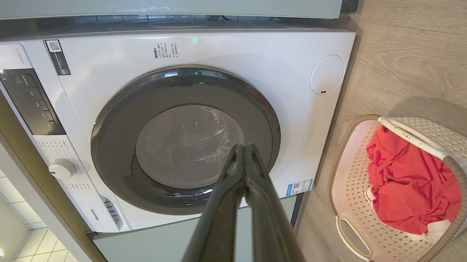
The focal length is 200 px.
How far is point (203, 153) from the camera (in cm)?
59.8
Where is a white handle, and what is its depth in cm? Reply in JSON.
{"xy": [399, 128], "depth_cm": 31.6}
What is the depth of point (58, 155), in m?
0.469
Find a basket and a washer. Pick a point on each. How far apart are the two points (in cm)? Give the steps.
Basket: at (412, 250), depth ≈ 38.0 cm
Washer: at (137, 98), depth ≈ 41.3 cm
Gap across the image ≈ 64.6 cm
Depth gap = 41.3 - 38.0 = 3.3 cm
Distance = √(gap across the image² + depth gap²) = √(64.6² + 3.3²) = 64.7 cm
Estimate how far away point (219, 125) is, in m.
0.556
